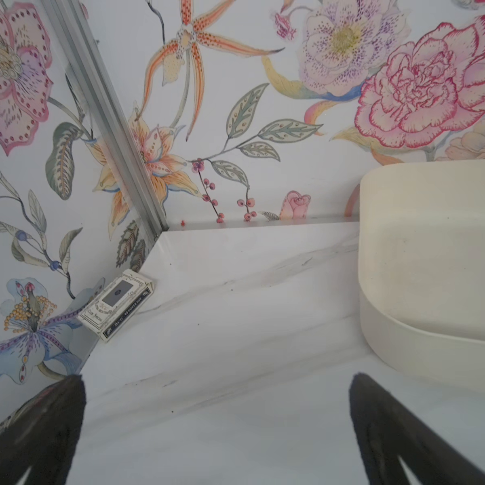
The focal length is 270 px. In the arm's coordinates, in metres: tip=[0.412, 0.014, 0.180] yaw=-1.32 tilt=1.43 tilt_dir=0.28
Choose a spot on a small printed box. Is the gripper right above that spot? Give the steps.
Small printed box: pixel (116, 304)
Where the gripper would land: below the image
Error right in the image ≈ -0.185 m
Error up in the image ≈ 0.213 m
Image right, in the arm's axes = (cos(yaw), sin(yaw)) = (cos(-1.32), sin(-1.32)) = (0.248, -0.969)
Image up, in the arm's axes = (-sin(yaw), cos(yaw)) = (0.969, 0.248)
Move = error right × image right + error up × image up = -0.185 × (0.248, -0.969) + 0.213 × (0.969, 0.248) = (0.161, 0.232) m
Target = tip + move = (0.412, 0.014) + (0.161, 0.232) = (0.573, 0.246) m
Distance to move = √(0.161² + 0.232²) = 0.282 m
Lined up (within 0.02 m)? 0.282 ≥ 0.02, so no
